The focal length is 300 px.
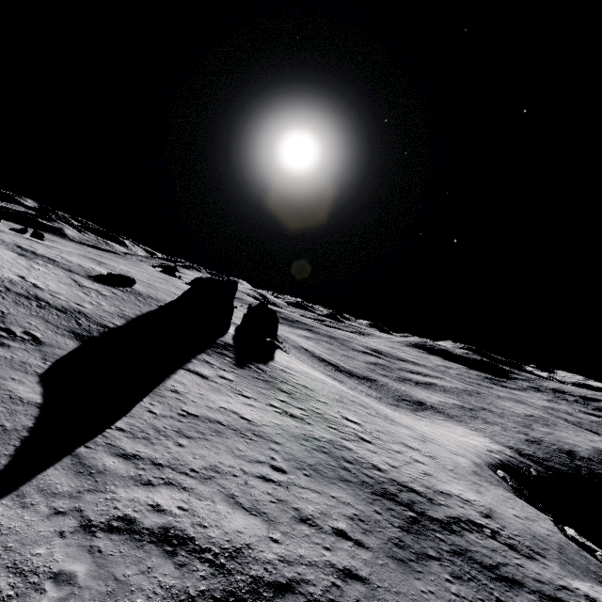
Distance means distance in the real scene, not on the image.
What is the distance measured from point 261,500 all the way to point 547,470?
223 feet

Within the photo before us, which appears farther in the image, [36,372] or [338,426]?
[338,426]

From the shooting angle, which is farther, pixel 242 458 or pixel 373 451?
pixel 373 451

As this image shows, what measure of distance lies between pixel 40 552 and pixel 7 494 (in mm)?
1997

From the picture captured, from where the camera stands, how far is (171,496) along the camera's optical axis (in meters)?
9.12

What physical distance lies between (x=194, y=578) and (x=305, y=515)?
175 inches

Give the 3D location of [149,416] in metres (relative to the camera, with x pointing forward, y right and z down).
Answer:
(12.84, -6.48, 4.91)

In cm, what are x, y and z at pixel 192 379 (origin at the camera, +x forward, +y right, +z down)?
(1845, -666, 482)

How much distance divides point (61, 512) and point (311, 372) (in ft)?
115

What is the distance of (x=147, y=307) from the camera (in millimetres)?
31016

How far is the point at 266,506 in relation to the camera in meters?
10.1

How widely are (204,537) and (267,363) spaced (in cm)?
2204

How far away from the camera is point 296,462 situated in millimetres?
13562

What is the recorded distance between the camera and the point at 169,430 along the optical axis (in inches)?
488

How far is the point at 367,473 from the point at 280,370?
15.9m

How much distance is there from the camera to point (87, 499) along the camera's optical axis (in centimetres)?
797

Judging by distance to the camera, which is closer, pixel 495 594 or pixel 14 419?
pixel 14 419

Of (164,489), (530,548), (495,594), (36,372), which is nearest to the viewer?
(164,489)

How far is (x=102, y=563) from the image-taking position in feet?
21.5

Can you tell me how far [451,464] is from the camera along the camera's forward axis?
2195cm

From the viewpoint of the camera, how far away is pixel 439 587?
9555mm

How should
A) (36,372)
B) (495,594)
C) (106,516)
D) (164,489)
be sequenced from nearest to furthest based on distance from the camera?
1. (106,516)
2. (164,489)
3. (495,594)
4. (36,372)

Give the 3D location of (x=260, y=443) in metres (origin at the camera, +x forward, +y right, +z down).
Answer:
(13.96, -1.90, 6.61)
